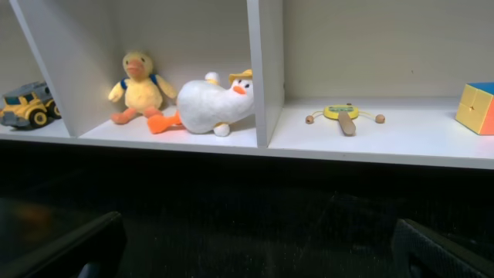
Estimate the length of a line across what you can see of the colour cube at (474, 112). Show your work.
Physical span: about 6.2 cm
Endpoints: (474, 83), (474, 132)
Span in the image = 132 - 83 = 49 px
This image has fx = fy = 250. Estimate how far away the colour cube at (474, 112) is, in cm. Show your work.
Depth = focal length * physical span / span in the image = 250 * 6.2 / 49 = 31.6 cm
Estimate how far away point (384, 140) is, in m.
0.311
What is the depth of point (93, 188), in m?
0.435
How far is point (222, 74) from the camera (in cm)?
47.3
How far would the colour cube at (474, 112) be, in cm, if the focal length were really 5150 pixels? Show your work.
Depth = focal length * physical span / span in the image = 5150 * 6.2 / 49 = 651.6 cm
